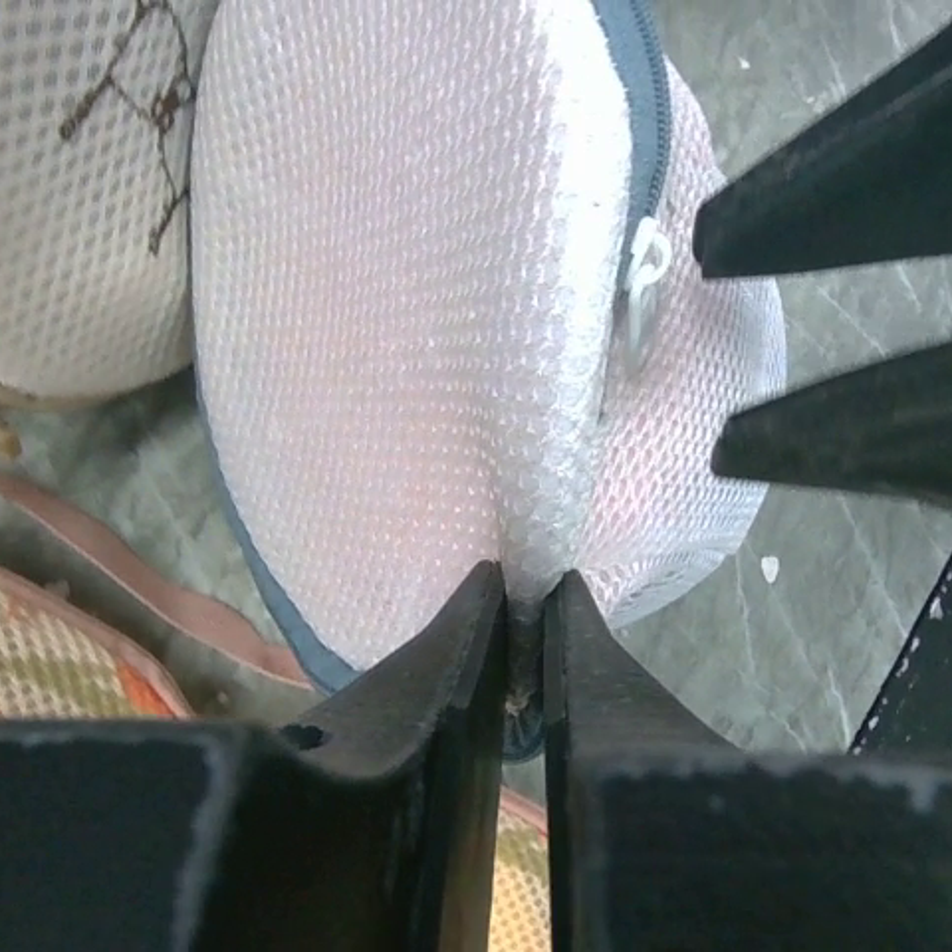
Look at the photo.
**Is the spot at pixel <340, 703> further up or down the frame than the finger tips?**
Down

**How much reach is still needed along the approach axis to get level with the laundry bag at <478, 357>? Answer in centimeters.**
1.5

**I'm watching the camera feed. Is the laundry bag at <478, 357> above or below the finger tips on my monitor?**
Above

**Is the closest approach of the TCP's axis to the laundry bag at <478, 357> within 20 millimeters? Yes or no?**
No

